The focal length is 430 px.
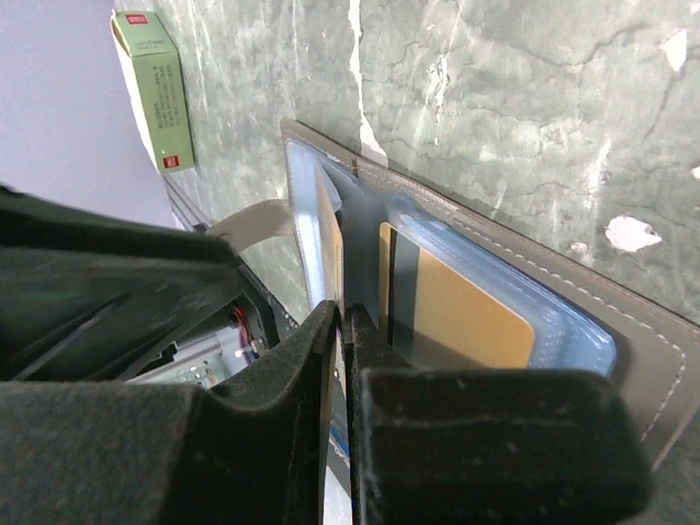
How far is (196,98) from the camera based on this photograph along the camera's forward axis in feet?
1.004

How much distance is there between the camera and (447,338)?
0.397 ft

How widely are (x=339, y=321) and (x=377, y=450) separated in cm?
11.2

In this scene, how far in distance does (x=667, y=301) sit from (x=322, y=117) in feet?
0.396

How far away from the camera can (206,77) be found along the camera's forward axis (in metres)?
0.265

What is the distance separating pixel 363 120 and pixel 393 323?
0.066 meters

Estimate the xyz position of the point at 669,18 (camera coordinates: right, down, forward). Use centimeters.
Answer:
(4.3, -3.3, 5.9)

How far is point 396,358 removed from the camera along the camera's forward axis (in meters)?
0.094

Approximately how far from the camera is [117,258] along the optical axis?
0.465ft

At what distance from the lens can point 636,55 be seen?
64 mm

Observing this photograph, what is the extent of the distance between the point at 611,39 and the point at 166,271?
13.6cm

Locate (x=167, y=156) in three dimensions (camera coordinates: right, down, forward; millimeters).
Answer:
(-162, -87, 365)

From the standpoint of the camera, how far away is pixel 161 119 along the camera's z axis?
0.335m

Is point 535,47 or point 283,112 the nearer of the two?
point 535,47

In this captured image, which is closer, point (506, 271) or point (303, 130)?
point (506, 271)

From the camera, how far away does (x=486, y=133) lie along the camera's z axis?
93mm

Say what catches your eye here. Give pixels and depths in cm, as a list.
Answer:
- small pale box (153, 88): 31.2 cm

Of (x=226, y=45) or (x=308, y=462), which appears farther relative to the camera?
(x=226, y=45)
